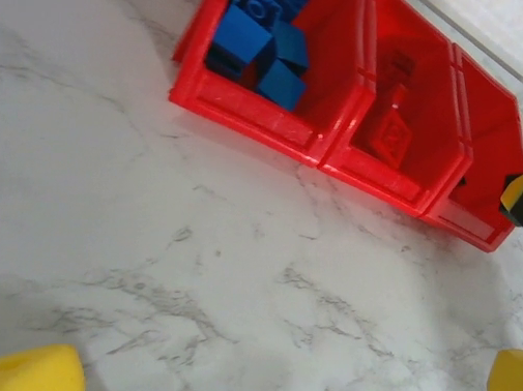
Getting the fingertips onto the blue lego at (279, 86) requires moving 1 cm left, 2 cm up and 26 cm forward.
